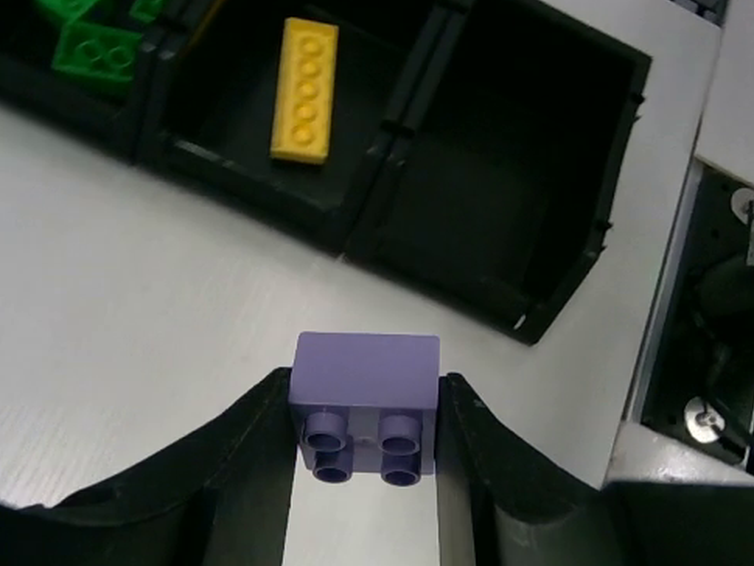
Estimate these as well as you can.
Query: A person stands in front of the camera, facing it. Which of their hands, right or left, is farther from the joined green brick located at (95,53)?
Result: Left
Query: Sweeping your eyes right to left across the picture, which one do you see second, the joined green brick located at (95,53) or the yellow brick located at (305,92)?
Result: The joined green brick
Query: Assuming the lilac brick located at (364,391) and the joined green brick located at (95,53) were identical in real size, which would cover more pixels, the lilac brick located at (364,391) or the joined green brick located at (95,53)?
Result: The lilac brick
